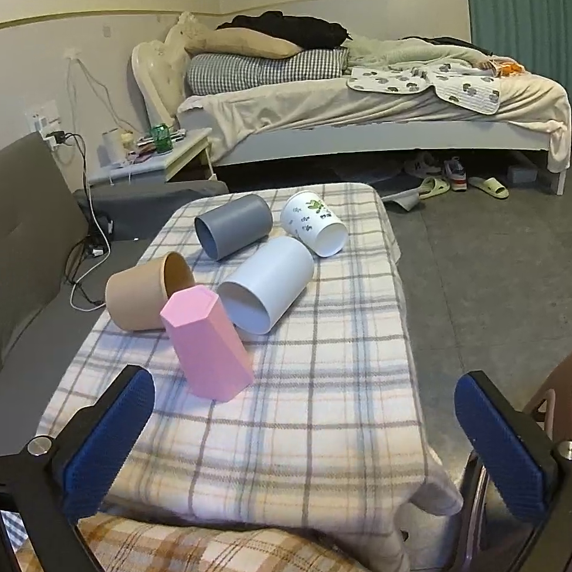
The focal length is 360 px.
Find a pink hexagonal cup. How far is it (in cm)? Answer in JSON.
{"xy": [210, 349], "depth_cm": 28.6}
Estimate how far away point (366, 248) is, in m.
0.49
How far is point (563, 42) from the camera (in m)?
2.19
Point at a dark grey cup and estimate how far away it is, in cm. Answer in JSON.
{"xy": [236, 224], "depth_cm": 49.9}
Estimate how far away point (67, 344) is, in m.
0.69
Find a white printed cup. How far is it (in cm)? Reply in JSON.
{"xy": [307, 219], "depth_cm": 47.2}
